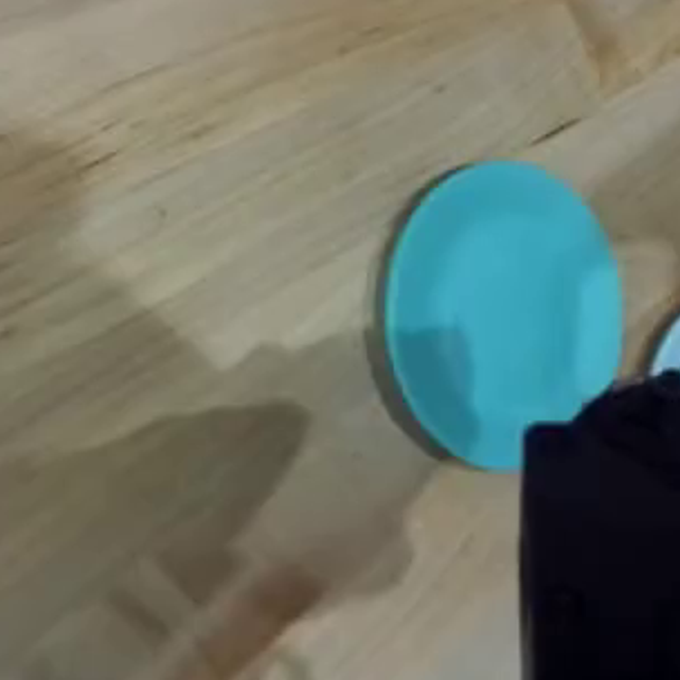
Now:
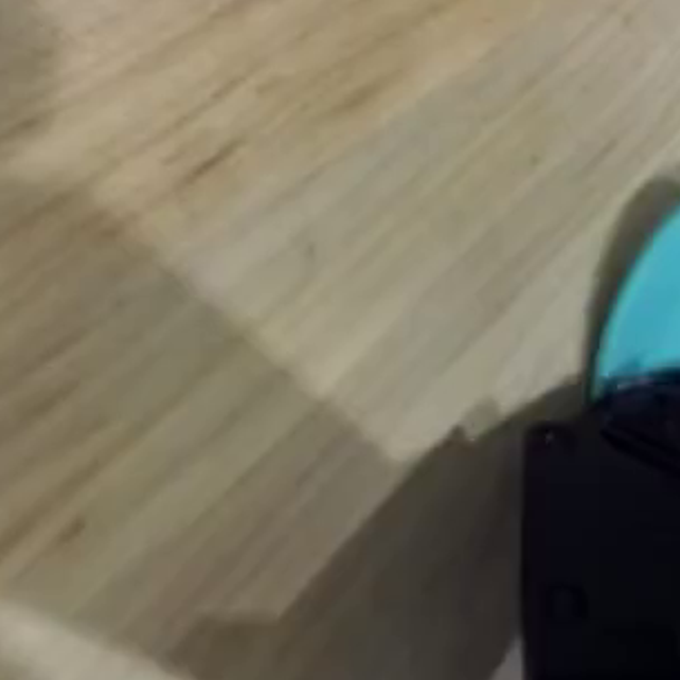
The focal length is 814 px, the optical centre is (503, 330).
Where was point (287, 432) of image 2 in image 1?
[143, 311]
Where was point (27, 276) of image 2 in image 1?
out of view
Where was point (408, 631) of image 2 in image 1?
[233, 456]
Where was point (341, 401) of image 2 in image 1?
[182, 301]
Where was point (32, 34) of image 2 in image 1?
[3, 98]
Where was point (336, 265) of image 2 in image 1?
[181, 223]
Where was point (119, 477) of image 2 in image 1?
[35, 313]
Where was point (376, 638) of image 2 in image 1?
[206, 451]
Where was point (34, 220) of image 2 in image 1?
out of view
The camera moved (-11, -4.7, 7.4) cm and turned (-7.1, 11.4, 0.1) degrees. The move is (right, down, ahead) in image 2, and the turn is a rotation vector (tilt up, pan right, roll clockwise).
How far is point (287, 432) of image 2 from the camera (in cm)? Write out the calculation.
In image 1: (143, 311)
Lens distortion: small
Corrected for the turn = (143, 311) rotated by (7.1, -11.4, -0.1) degrees = (-79, 201)
Disparity in x = -79 - 287 = -366 px
Pixels from centre = -79 - 503 = -582 px
Depth = (focal length × move right - pixels from centre × move ahead) / disparity = (814 × (-11) - (-582) × 7.4) / (-366) = (-8954 - (-4306.8)) / (-366) = -4647.2 / (-366) = 12.7 cm
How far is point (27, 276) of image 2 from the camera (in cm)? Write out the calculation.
In image 1: out of view, so can't triangulate
Depth ≈ 9.6 cm
